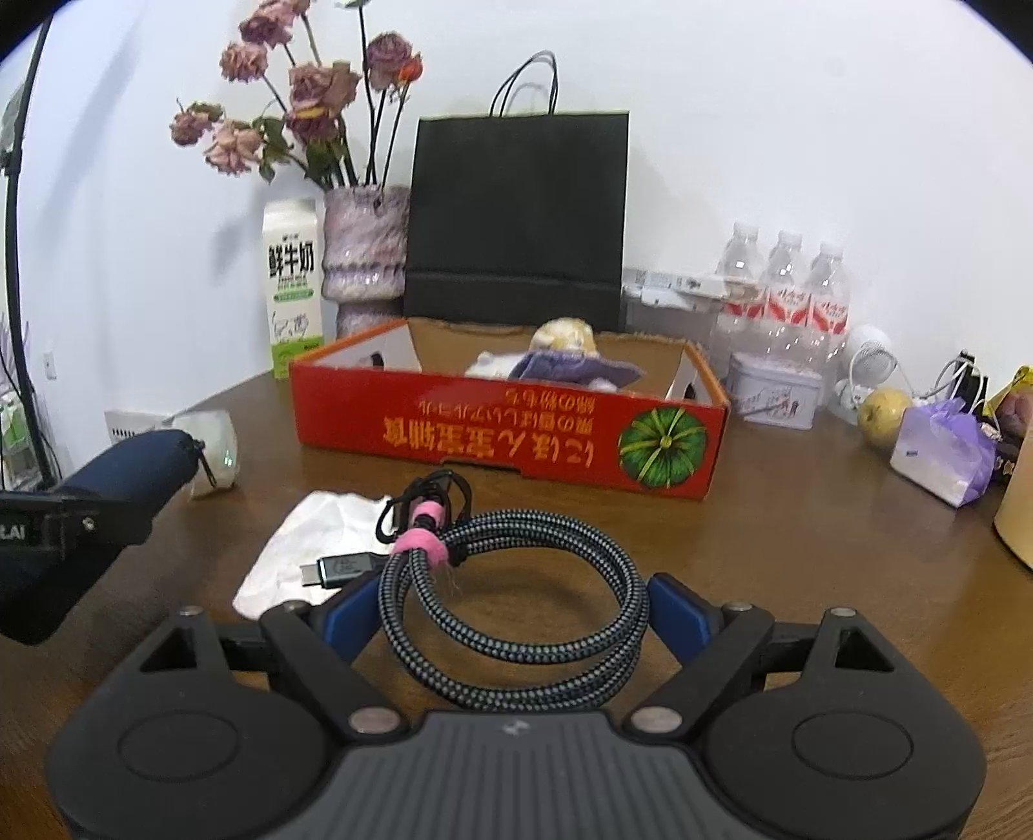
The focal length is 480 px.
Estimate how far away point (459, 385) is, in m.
0.31
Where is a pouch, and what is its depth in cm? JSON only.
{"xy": [122, 466], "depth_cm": 14.4}
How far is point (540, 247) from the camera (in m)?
0.48
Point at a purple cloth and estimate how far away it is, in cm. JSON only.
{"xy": [569, 368], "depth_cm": 33.6}
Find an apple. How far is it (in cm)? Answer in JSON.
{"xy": [881, 406], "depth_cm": 40.7}
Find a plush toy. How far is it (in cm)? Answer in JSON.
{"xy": [565, 336], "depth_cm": 37.4}
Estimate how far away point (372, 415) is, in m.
0.34
